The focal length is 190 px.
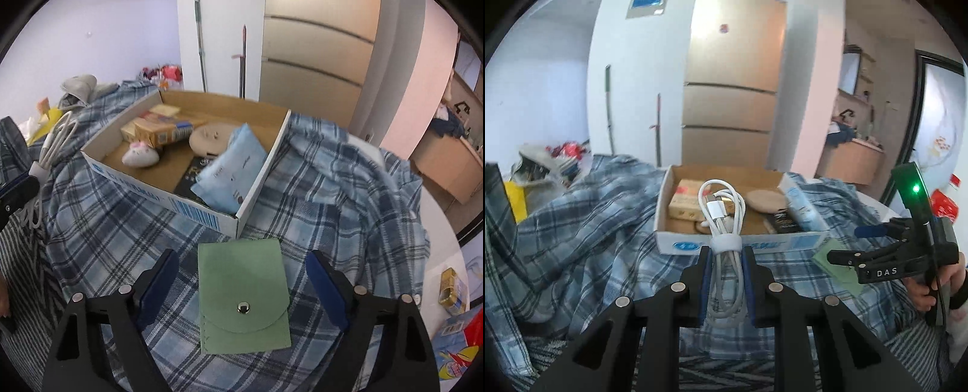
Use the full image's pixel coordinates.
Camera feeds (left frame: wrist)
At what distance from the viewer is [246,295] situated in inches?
5.13

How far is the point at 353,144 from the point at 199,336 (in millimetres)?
348

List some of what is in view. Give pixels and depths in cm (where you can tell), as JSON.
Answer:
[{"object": "blue tissue pack", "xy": [232, 172], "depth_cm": 14.3}, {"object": "yellow carton", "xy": [451, 286]}, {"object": "green snap pouch", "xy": [241, 298], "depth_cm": 12.9}, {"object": "white plush", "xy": [141, 155], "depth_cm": 19.2}, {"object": "blue plaid cloth", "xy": [332, 196], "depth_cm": 18.9}]

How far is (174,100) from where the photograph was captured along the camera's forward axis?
27.6 cm

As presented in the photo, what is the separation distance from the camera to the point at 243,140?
15.4 cm

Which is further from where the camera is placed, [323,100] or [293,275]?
[323,100]

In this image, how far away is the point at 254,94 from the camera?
1.370 metres

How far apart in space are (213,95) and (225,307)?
0.277 m

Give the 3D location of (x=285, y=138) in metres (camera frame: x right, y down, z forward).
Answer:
(0.065, -0.091, 0.253)

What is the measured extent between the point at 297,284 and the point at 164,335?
0.119 metres

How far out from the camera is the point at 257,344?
110mm

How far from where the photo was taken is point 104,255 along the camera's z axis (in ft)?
0.477

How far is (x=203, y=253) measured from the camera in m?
0.149

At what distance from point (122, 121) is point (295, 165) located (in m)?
0.270

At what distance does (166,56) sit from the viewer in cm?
225.5

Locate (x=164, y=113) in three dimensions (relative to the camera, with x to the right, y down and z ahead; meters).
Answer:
(-0.117, -0.134, 0.245)

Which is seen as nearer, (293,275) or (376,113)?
(293,275)

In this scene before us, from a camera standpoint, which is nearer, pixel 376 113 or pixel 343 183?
pixel 343 183
